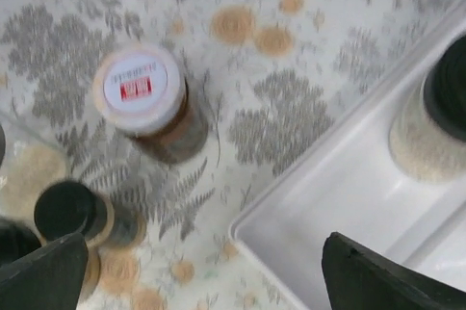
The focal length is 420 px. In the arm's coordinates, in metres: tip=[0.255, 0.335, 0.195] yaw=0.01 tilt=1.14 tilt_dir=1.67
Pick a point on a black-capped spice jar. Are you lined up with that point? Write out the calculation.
Black-capped spice jar: at (73, 210)
Where the gripper would land if lowered vertically: (249, 273)
Error right in the picture ~ -0.095 m
Error up in the picture ~ 0.032 m
Picture right, in the arm's axes = (cos(yaw), sin(yaw)) = (cos(0.01), sin(0.01)) = (1.000, 0.010)
Picture up, in the arm's axes = (-sin(yaw), cos(yaw)) = (-0.010, 1.000)
Move = error right * picture right + error up * picture up = -0.095 * (1.000, 0.010) + 0.032 * (-0.010, 1.000) = (-0.095, 0.031) m
New position = tip + move = (0.255, 0.335) + (-0.095, 0.031) = (0.160, 0.366) m
Length of the move = sqrt((-0.095)**2 + 0.031**2) = 0.100 m
Lined up (within 0.02 m)? 0.100 >= 0.02, so no
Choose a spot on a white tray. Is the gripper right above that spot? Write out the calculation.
White tray: at (343, 192)
Where the gripper would land if lowered vertically: (249, 273)
Error right in the picture ~ 0.075 m
Error up in the picture ~ 0.060 m
Picture right, in the arm's axes = (cos(yaw), sin(yaw)) = (cos(0.01), sin(0.01)) = (1.000, 0.010)
Picture up, in the arm's axes = (-sin(yaw), cos(yaw)) = (-0.010, 1.000)
Move = error right * picture right + error up * picture up = 0.075 * (1.000, 0.010) + 0.060 * (-0.010, 1.000) = (0.074, 0.061) m
New position = tip + move = (0.255, 0.335) + (0.074, 0.061) = (0.329, 0.396) m
Length of the move = sqrt(0.074**2 + 0.061**2) = 0.096 m
Lined up (within 0.02 m)? 0.096 >= 0.02, so no
